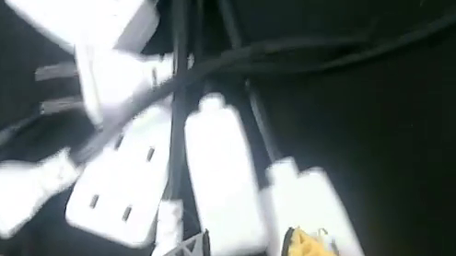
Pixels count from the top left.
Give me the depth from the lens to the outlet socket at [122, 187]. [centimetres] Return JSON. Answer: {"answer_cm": 15.5}
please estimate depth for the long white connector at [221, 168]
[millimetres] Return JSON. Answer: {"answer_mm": 150}
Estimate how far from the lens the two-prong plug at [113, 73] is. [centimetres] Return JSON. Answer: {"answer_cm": 15.2}
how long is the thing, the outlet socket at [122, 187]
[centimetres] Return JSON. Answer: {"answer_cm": 4.7}
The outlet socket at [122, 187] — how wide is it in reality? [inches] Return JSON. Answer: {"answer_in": 1.2}
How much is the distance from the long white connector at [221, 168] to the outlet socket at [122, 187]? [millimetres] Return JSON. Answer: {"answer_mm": 38}
